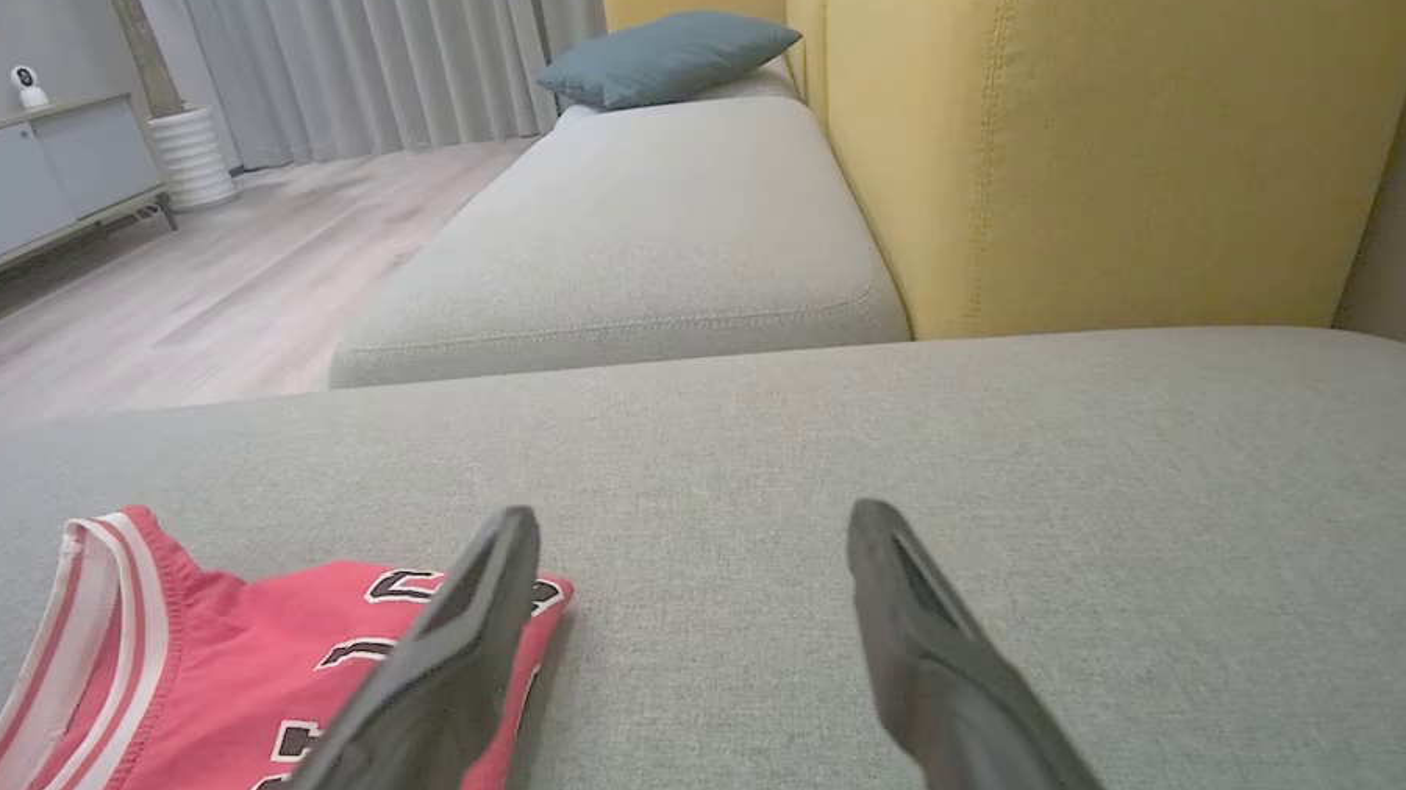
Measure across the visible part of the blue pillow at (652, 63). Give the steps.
True size ≈ 53.3 cm
Edge pixels: (556, 93), (780, 25)
Size in pixels = sqrt((780 - 556)^2 + (93 - 25)^2) = 234 px
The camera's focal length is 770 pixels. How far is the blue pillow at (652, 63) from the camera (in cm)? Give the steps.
Depth = focal length * true size / size in pixels = 770 * 53.3 / 234 = 175.4 cm
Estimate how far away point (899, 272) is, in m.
0.761
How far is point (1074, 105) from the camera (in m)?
0.514
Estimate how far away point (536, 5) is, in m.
3.434
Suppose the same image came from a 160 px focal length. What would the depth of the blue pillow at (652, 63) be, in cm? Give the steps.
Depth = focal length * true size / size in pixels = 160 * 53.3 / 234 = 36.4 cm
